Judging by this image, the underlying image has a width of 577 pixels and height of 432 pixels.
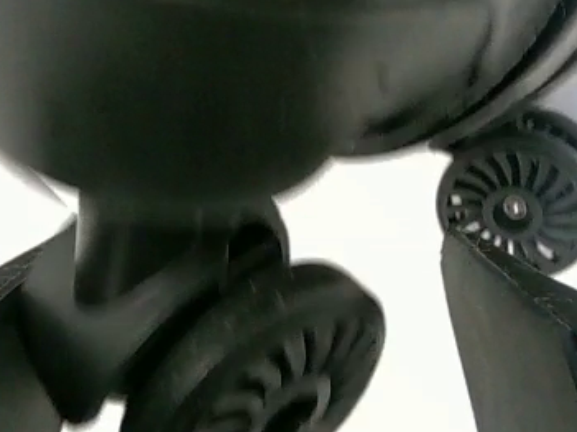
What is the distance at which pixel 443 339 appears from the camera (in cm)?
28.6

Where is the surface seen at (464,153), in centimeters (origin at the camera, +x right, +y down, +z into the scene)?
(5.0, -1.8, 18.2)

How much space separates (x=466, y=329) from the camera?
0.444ft

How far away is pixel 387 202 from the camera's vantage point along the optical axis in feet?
0.93

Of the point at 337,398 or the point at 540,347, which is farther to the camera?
the point at 337,398

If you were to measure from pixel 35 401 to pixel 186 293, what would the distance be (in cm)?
4.2

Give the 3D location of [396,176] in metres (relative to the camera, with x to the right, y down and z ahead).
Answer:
(0.047, -0.017, 0.277)

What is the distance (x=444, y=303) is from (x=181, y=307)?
0.655ft

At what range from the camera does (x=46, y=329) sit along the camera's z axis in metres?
0.11

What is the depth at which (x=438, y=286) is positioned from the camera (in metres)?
0.28

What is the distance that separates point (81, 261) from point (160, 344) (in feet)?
0.06

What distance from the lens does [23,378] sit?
11.4cm

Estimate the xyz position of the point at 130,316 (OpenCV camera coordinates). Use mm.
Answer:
(-24, 15, 101)

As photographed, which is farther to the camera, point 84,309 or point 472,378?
point 472,378

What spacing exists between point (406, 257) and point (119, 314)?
7.87 inches

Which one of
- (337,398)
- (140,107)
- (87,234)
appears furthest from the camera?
(337,398)

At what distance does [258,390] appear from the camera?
0.11 metres

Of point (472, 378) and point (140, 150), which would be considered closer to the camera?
point (140, 150)

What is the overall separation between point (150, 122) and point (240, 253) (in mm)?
34

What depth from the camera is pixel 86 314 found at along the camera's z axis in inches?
4.12

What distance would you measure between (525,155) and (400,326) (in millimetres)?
142

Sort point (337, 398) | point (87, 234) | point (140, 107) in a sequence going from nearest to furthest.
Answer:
point (140, 107)
point (87, 234)
point (337, 398)

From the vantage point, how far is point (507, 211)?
0.605ft
